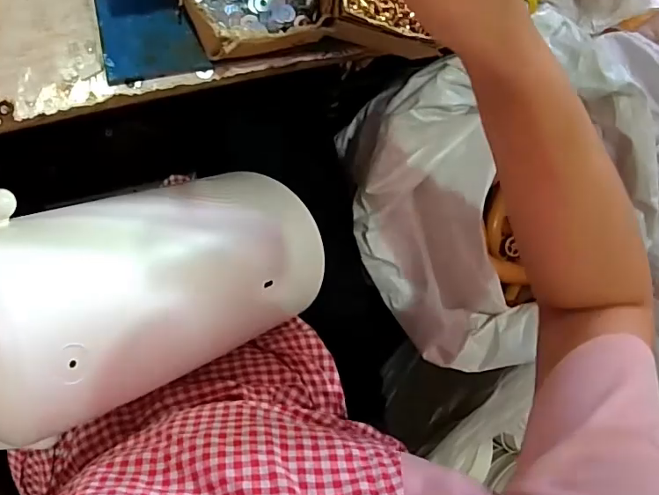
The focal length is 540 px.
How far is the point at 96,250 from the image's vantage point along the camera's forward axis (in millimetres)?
314

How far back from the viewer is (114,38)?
1.203ft

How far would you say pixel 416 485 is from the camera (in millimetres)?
273

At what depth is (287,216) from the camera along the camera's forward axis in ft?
1.448

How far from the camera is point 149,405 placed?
426 mm

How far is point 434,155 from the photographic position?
1.818ft

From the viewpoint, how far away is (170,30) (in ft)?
1.258

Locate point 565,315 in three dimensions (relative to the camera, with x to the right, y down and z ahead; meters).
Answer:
(0.170, 0.052, 0.356)

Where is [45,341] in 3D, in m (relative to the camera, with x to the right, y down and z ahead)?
(-0.155, 0.057, 0.271)

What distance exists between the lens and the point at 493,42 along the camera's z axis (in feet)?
0.801

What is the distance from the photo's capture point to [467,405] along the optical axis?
72.3 centimetres

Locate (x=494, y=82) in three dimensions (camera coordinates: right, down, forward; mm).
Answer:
(91, -82, 269)
